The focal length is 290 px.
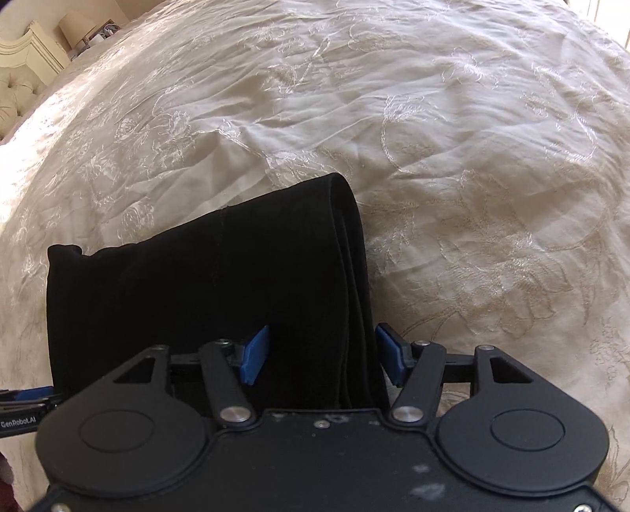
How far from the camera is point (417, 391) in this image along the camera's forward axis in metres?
0.064

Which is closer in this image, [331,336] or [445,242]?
[331,336]

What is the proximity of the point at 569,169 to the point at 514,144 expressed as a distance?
4.1 centimetres

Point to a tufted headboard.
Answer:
(17, 94)

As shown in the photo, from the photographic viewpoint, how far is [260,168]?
0.193m

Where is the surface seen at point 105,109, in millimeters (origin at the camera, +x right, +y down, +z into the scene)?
(-395, -270, 372)

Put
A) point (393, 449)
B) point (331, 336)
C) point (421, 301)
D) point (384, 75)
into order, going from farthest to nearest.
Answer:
point (384, 75)
point (421, 301)
point (331, 336)
point (393, 449)

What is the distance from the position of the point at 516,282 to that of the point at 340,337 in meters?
0.095

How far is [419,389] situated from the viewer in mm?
65

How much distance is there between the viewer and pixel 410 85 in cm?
19.7

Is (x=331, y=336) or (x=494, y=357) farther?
(x=331, y=336)

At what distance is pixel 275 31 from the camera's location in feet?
0.971

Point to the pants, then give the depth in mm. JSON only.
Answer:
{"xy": [204, 283], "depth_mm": 144}

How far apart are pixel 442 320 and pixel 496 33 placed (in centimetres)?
32.6

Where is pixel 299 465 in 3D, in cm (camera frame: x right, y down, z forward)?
(-0.4, 3.7, 4.3)

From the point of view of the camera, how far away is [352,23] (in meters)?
0.264

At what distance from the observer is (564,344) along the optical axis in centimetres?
10.9

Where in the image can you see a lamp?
(77, 25)

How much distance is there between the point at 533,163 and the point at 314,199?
13.5 centimetres

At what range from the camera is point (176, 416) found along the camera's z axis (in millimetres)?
51
